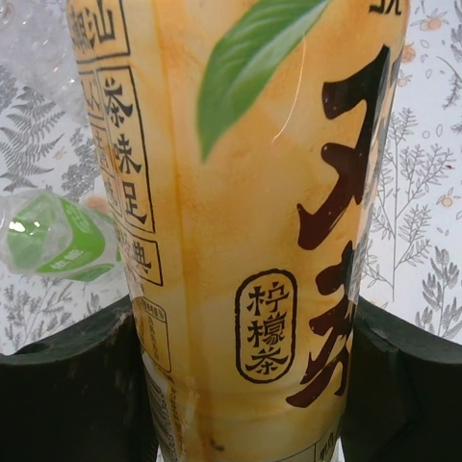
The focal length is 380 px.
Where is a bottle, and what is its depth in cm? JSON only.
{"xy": [38, 231], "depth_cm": 26.5}
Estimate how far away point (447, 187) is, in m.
0.312
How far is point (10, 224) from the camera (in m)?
0.249
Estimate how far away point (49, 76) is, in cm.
46.2
